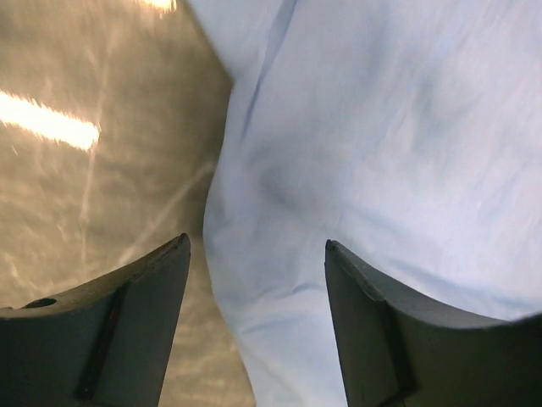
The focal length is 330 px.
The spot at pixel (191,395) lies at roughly 263mm from the camera.
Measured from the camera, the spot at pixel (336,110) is 196mm away.
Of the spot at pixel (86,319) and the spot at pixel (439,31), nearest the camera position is the spot at pixel (86,319).
